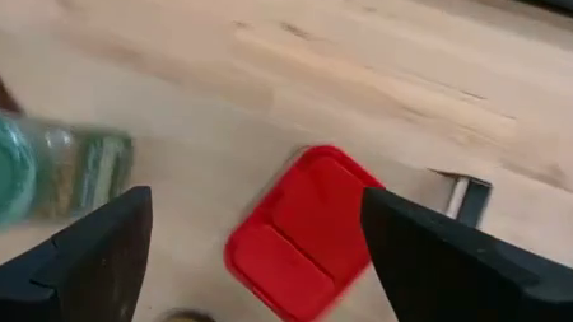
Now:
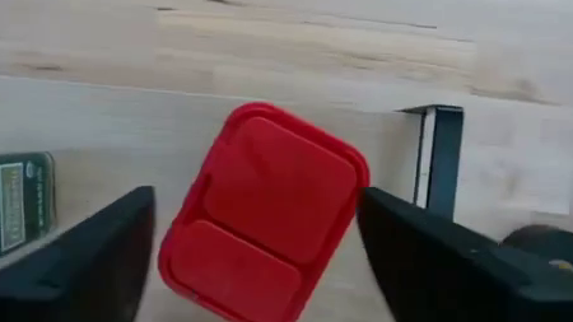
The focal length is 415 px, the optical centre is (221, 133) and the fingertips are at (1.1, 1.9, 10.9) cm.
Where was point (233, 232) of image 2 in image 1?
[289, 240]
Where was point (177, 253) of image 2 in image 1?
[242, 246]
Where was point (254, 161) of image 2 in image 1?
[318, 189]
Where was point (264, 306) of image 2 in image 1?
[300, 301]
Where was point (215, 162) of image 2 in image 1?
[289, 183]
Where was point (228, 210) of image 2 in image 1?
[289, 222]
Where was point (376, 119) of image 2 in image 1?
[415, 174]
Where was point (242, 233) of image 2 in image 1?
[295, 242]
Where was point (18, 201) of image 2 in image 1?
[109, 171]
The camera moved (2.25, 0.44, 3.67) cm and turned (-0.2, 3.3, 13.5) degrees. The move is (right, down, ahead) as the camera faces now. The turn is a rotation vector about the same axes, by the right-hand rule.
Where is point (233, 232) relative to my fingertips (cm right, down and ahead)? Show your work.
In image 1: (289, 240)
Lens distortion: small
With the camera's turn undone = (289, 240) rotated by (0.2, -3.3, -13.5) degrees = (287, 222)
Shift in x = 287 − 233 = 54 px
Pixels from centre = 287 − 221 = 66 px
Depth = (focal length × move right − pixels from centre × move ahead) ÷ shift = (415 × 2.25 − 66 × 3.67) ÷ 54 = (933.75 − 242.22) ÷ 54 = 691.53 ÷ 54 = 12.8 cm
Right of the camera = (x − centre x) × depth ÷ focal length = (233 − 221) × 12.8 ÷ 415 = 0.4 cm
Down from the camera = (y − centre y) × depth ÷ focal length = (232 − 133) × 12.8 ÷ 415 = 3.1 cm
From the fingertips = (right, down, depth) − fingertips = (0.4, 3.1, 12.8) − (1.1, 1.9, 10.9) = (-0.7, 1.2, 1.9) cm
Between the fingers? maybe
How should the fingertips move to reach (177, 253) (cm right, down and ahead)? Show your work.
In image 1: (242, 246)
Lens distortion: small
With the camera's turn undone = (242, 246) rotated by (0.2, -3.3, -13.5) degrees = (244, 239)
Shift in x = 244 − 177 = 67 px
Pixels from centre = 244 − 221 = 23 px
Depth = (focal length × move right − pixels from centre × move ahead) ÷ shift = (415 × 2.25 − 23 × 3.67) ÷ 67 = (933.75 − 84.41) ÷ 67 = 849.34 ÷ 67 = 12.7 cm
Right of the camera = (x − centre x) × depth ÷ focal length = (177 − 221) × 12.7 ÷ 415 = -1.3 cm
Down from the camera = (y − centre y) × depth ÷ focal length = (253 − 133) × 12.7 ÷ 415 = 3.7 cm
From the fingertips = (right, down, depth) − fingertips = (-1.3, 3.7, 12.7) − (1.1, 1.9, 10.9) = (-2.4, 1.8, 1.8) cm
Between the fingers? no
